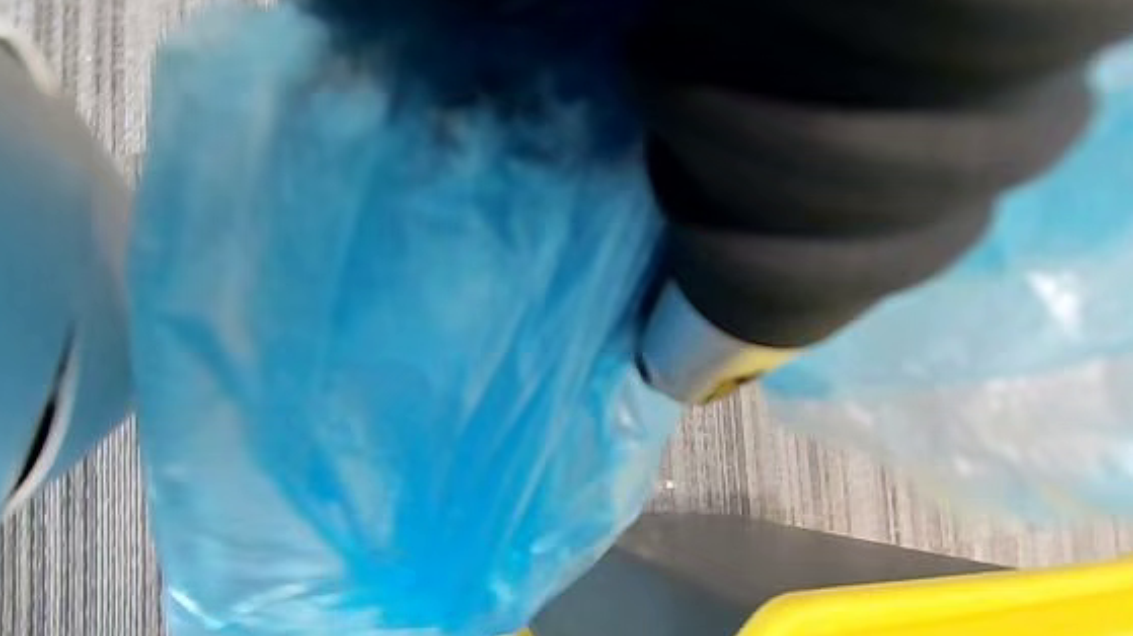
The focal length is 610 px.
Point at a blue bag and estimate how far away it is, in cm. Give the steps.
Pixel: (394, 240)
Edges: (134, 345), (637, 301)
Apparent size = √((637 - 134)² + (345 - 301)²) = 505 px
Physical size ≈ 8.0 cm
Depth = focal length · physical size / apparent size = 610 · 8.0 / 505 = 9.7 cm
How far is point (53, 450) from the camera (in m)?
0.12
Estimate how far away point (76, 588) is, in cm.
47.0
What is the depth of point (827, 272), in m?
0.06
